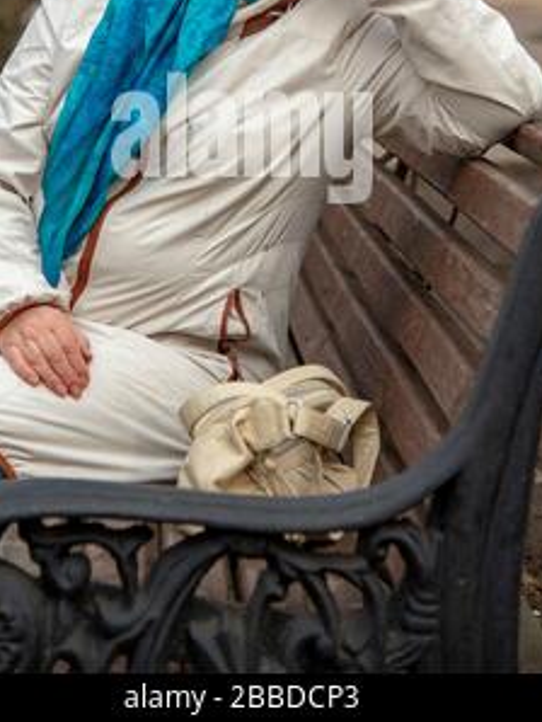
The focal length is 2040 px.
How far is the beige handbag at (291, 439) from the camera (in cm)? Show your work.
Endpoints: (186, 427), (379, 427)
True size: about 27.5 cm
Size in the image = 379 - 186 = 193 px
Depth = focal length * true size / size in the image = 2040 * 27.5 / 193 = 290.7 cm
